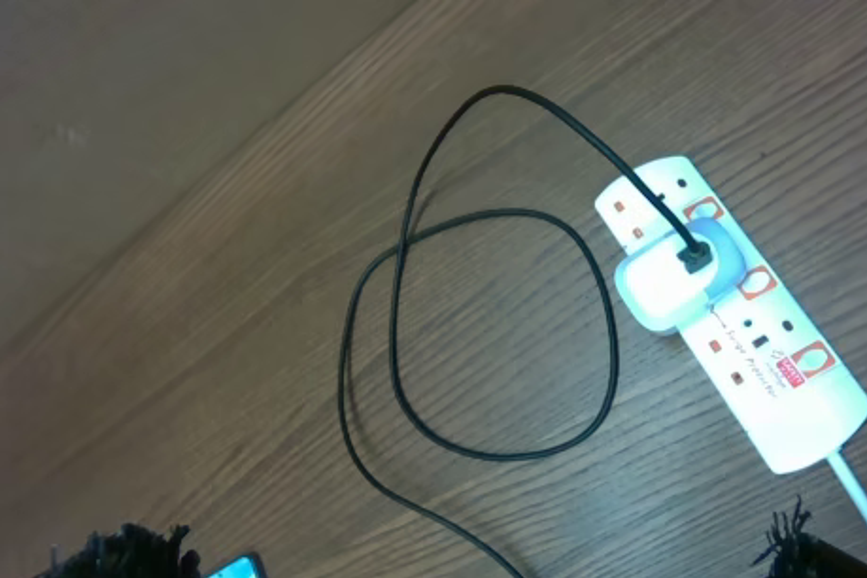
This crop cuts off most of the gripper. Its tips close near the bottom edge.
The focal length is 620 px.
(1) what's the side-to-side gap from the fingers to the white adapter at 658,284
[cm]
Solution: Right by 10.2 cm.
(2) Estimate the camera's range to the white adapter at 658,284. [cm]
Solution: 35.5 cm.
